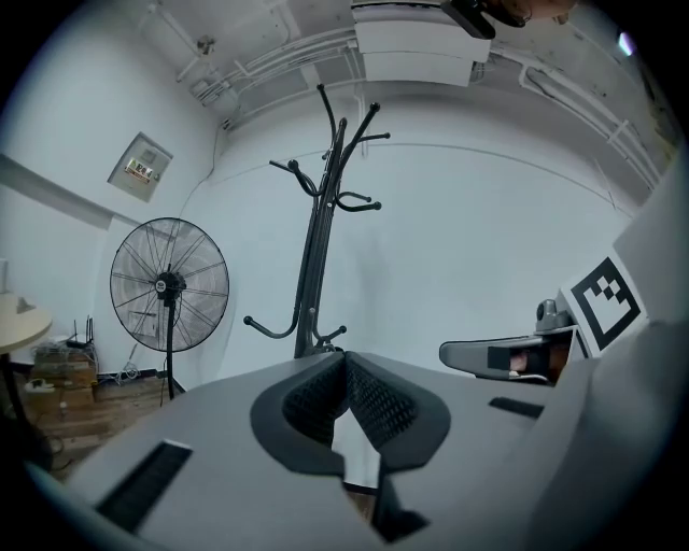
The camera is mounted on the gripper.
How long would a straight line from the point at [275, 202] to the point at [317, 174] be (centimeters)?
35.9cm
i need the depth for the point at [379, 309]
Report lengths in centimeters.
72.3cm
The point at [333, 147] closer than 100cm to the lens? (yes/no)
yes
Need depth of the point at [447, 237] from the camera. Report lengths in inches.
28.3in
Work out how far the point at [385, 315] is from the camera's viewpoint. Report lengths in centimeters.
71.0cm
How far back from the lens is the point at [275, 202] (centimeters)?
106.7cm
